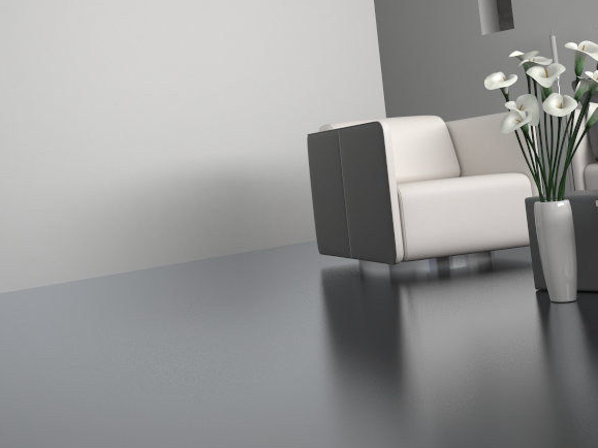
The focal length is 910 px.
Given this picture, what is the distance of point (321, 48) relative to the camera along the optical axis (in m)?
6.35

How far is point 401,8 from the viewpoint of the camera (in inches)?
328

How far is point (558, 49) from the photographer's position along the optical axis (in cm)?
732

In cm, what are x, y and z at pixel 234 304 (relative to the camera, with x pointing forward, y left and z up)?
(351, 24, -30)

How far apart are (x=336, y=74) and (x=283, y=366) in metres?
4.37

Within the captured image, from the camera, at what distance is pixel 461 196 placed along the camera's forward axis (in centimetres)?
399

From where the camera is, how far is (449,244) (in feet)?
13.0

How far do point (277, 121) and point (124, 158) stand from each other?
1.26 meters

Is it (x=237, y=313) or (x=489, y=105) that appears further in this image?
(x=489, y=105)

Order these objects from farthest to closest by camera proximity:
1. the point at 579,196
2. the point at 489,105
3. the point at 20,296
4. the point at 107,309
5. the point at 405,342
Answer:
the point at 489,105
the point at 20,296
the point at 107,309
the point at 579,196
the point at 405,342

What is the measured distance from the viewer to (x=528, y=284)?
3385 mm

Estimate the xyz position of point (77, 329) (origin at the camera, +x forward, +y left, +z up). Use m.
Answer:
(3.19, 0.77, -0.37)

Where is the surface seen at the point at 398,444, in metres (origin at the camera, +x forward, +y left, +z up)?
(1.64, -0.17, -0.37)

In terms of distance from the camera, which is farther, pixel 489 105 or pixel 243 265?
pixel 489 105

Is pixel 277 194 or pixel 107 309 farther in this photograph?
pixel 277 194

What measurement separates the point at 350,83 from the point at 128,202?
7.00 ft

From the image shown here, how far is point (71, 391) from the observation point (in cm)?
224

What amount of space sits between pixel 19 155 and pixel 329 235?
167cm

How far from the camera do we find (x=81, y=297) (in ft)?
13.5

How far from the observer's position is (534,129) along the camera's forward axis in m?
4.12

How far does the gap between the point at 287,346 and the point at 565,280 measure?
0.93m

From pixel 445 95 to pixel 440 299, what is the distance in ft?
17.0

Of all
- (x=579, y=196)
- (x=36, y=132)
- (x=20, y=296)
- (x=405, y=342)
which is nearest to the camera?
(x=405, y=342)
